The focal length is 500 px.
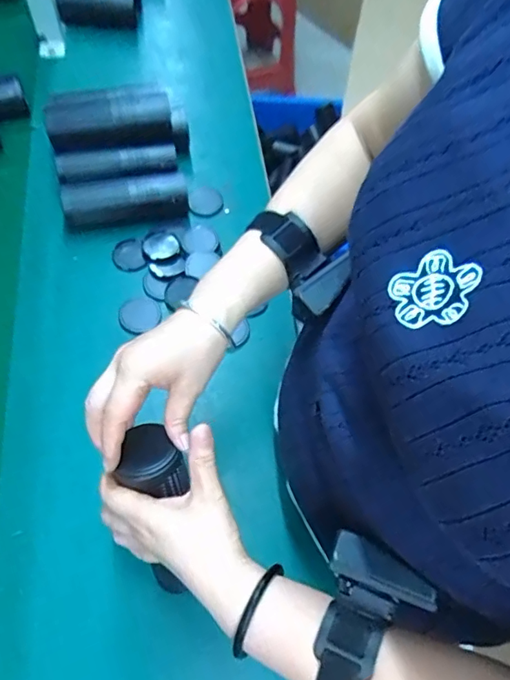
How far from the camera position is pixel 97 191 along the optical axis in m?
0.66

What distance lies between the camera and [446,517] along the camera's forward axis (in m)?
0.19

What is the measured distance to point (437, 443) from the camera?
19.2 cm

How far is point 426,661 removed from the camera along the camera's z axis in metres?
0.28

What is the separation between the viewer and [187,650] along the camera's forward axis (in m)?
0.47

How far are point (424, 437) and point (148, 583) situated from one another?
1.271ft

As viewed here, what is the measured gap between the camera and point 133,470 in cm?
37.3

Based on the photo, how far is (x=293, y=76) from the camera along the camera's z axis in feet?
6.49

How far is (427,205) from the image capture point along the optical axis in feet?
0.73

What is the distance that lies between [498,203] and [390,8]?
119.5 cm

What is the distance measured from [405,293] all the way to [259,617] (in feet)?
0.73

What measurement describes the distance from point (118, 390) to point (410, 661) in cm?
24.4

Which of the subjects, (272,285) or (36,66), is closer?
(272,285)

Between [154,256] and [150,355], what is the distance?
1.071 feet

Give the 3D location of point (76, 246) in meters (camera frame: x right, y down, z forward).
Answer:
(-0.237, -0.124, 0.660)

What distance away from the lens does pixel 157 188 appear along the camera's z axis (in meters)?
0.66

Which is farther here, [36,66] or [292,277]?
[36,66]

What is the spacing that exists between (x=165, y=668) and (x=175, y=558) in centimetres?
19.4

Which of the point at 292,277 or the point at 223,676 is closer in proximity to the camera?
the point at 292,277

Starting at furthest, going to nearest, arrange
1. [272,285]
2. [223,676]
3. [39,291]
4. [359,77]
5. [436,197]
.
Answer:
[359,77], [39,291], [223,676], [272,285], [436,197]

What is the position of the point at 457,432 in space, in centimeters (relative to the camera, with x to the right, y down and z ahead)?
(7.5, 3.4, 18.5)

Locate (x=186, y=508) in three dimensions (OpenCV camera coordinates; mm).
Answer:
(-49, 120, 355)

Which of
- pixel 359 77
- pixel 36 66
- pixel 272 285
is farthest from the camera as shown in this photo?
pixel 359 77
